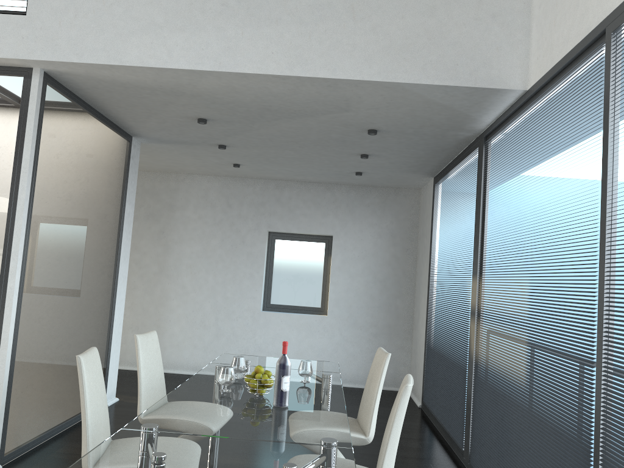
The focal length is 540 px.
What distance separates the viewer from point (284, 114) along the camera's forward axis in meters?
4.38

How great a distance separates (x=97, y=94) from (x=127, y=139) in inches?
47.5

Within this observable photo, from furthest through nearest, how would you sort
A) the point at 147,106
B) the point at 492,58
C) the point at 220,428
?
the point at 147,106 → the point at 492,58 → the point at 220,428

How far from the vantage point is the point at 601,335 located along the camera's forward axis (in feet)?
7.71

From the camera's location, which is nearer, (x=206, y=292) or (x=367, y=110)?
(x=367, y=110)

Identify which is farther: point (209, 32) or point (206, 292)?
point (206, 292)

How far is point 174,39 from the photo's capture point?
3.56 m

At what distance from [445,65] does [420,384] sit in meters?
4.07

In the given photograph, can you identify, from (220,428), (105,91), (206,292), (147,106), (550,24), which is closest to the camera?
(220,428)

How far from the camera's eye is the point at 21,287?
3.68 m

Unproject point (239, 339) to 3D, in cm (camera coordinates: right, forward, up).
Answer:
(-98, 726, -142)

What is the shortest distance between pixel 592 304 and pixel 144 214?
616cm

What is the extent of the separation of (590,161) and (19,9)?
3.79m

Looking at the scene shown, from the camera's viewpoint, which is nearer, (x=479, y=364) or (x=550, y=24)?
(x=550, y=24)

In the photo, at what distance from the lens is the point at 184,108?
442 cm

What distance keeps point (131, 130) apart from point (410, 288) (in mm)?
4060

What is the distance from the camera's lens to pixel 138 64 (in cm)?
356

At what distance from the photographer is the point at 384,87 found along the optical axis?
361 centimetres

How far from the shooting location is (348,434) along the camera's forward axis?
2336 mm

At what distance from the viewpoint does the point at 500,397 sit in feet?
11.7

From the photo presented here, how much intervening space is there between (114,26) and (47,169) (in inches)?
45.2

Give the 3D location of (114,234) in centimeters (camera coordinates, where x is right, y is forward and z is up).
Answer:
(-191, 525, 0)

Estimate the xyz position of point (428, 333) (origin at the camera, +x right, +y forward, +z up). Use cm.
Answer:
(131, 611, -113)
